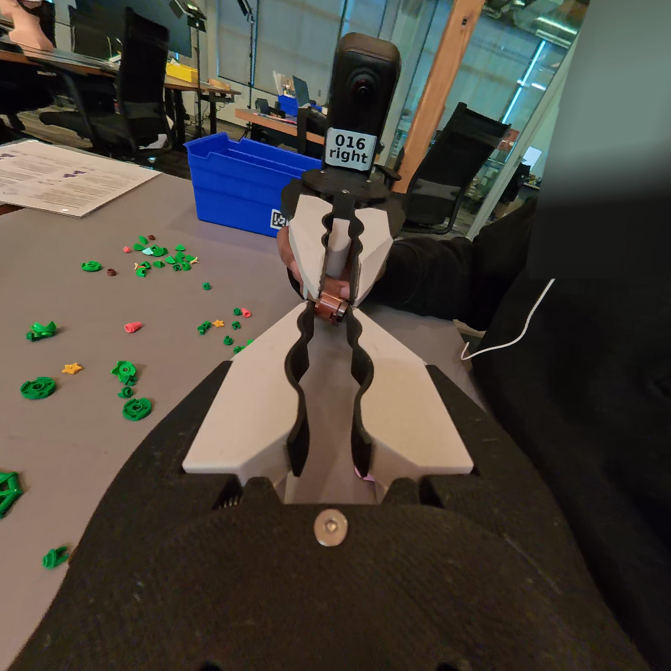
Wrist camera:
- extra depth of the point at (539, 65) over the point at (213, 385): 428 cm.
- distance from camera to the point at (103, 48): 291 cm.
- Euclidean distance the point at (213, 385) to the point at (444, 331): 35 cm.
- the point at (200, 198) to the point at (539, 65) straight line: 653 cm.
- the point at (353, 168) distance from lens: 24 cm.
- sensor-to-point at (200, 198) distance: 43 cm.
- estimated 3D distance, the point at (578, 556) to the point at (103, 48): 481 cm.
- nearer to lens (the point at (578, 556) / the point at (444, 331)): The point at (578, 556).
